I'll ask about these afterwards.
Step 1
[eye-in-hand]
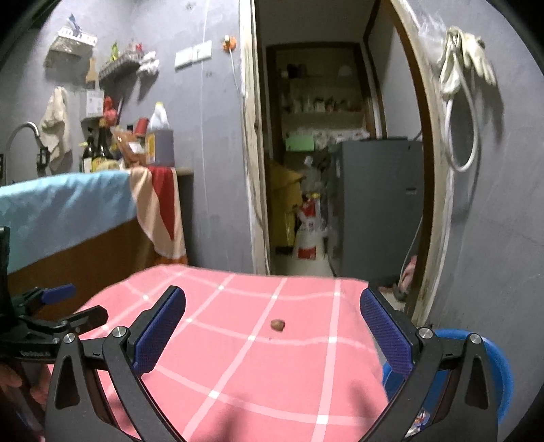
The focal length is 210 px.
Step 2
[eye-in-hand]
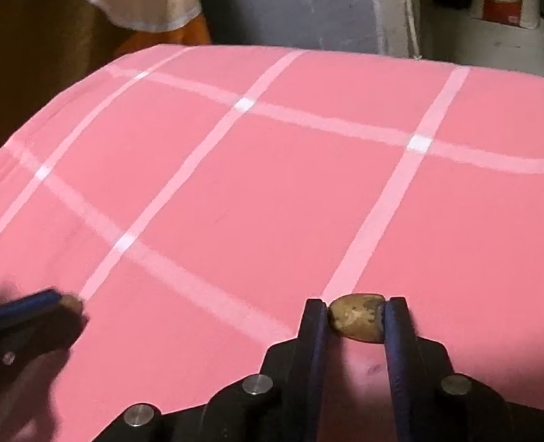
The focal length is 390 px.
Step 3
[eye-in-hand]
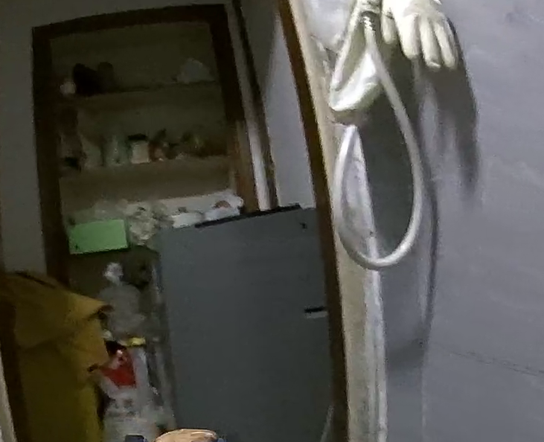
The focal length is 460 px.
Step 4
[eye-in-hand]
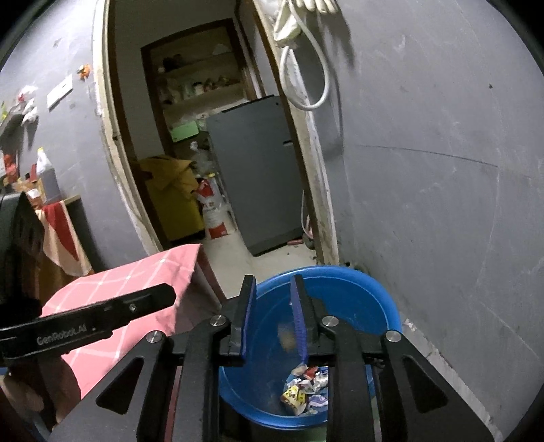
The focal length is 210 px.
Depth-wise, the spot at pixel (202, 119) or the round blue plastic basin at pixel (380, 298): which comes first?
The round blue plastic basin at pixel (380, 298).
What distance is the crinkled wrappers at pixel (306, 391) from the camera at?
35.2 cm.
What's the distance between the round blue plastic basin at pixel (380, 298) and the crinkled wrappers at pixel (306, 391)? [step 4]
29.2 cm.
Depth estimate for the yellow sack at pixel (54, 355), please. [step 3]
150.4 cm.
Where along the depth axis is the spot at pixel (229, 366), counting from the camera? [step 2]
12.9 cm.
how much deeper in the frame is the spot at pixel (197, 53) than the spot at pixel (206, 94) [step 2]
4.2 cm.
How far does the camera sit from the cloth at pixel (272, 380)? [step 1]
17.1 cm.
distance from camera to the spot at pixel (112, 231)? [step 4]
66.7 cm.
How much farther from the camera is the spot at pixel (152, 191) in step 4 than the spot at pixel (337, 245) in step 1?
27.9 cm.
